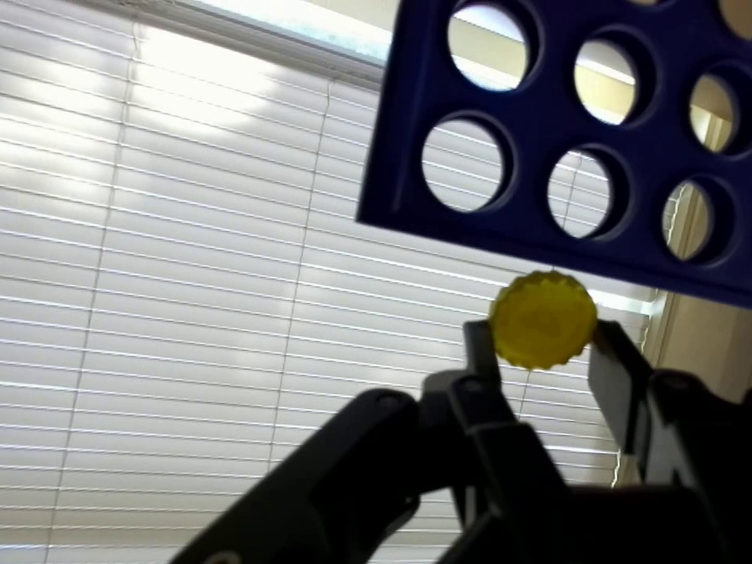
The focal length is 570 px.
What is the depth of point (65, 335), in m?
0.590
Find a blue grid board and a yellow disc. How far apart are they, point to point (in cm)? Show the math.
Blue grid board: pixel (676, 40), depth ≈ 15.8 cm
Yellow disc: pixel (544, 314), depth ≈ 16.0 cm
Difference in the image plane ≈ 8.4 cm
Depth difference = 16.0 - 15.8 = 0.2 cm
Straight-line distance = √(difference in the image plane² + depth difference²) = √(8.4² + 0.2²) = 8.4 cm
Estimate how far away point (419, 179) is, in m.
0.148
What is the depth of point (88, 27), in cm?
56.6
